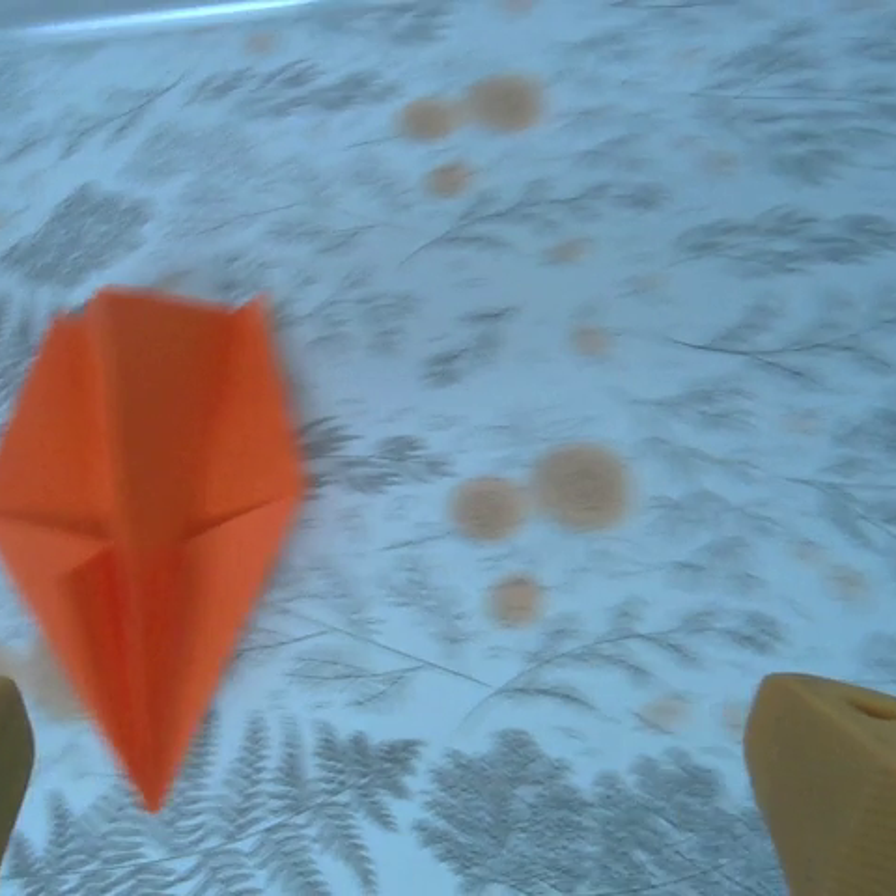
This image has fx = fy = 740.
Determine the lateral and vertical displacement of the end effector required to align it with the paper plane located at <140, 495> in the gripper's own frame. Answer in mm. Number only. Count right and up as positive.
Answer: [-93, -69]
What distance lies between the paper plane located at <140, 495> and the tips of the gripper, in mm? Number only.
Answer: 209
